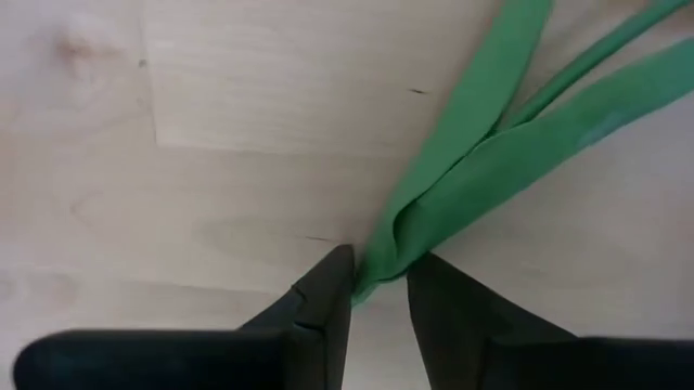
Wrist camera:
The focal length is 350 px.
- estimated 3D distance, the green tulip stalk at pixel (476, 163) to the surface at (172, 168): 92 mm
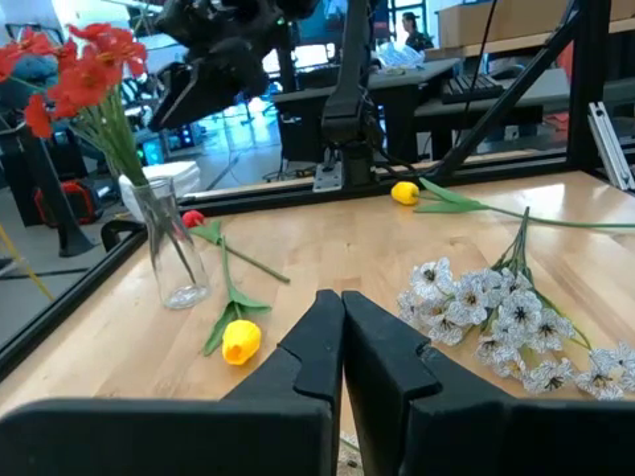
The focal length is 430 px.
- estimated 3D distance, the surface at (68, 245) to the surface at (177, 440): 4067 mm
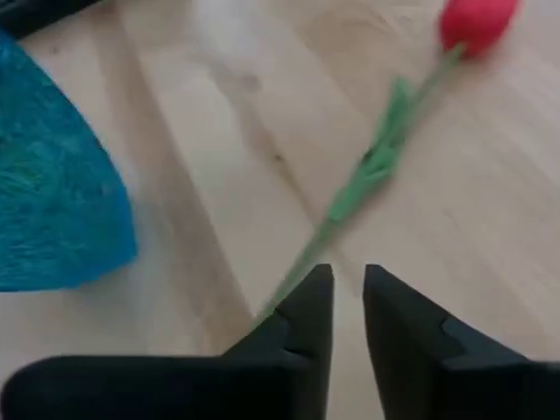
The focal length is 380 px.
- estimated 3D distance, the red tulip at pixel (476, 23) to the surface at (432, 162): 74 mm
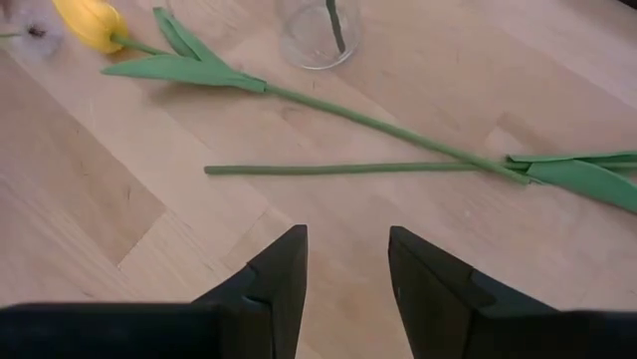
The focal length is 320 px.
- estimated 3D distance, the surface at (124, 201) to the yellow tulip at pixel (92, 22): 120 mm
